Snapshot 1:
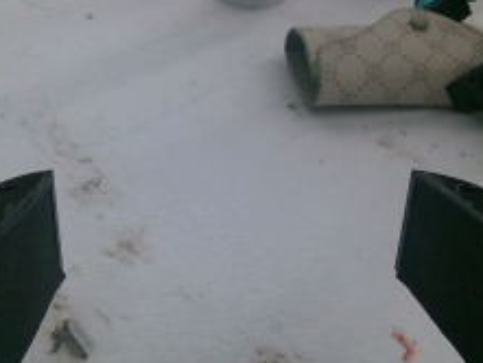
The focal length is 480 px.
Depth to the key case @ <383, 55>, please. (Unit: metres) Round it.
0.26
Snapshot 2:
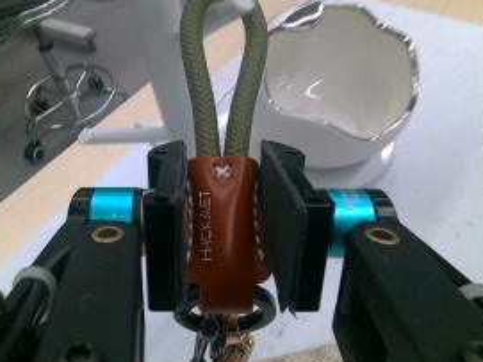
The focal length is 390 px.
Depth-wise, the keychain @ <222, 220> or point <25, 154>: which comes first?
keychain @ <222, 220>
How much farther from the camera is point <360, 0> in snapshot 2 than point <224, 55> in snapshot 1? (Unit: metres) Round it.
0.22
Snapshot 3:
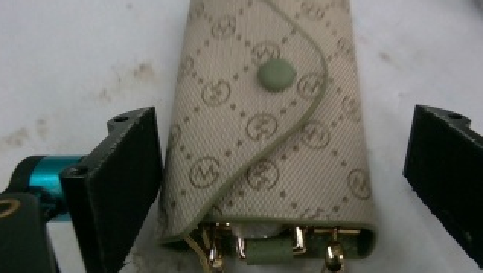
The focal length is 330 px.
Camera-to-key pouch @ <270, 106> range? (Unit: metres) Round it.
0.09
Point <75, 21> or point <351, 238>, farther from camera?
point <75, 21>
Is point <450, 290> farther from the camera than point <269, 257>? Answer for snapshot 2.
No
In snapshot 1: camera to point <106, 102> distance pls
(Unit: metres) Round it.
0.25
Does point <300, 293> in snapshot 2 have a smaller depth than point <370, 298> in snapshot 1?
Yes
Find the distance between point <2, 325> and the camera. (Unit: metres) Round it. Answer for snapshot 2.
0.05
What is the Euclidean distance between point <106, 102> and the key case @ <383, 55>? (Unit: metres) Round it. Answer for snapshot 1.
0.15
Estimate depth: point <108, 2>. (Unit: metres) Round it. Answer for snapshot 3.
0.16
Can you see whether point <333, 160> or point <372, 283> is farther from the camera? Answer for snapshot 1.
point <333, 160>
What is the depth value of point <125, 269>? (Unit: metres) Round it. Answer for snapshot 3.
0.10
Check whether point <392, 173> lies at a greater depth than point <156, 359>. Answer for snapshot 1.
Yes
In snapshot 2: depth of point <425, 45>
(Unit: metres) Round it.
0.45
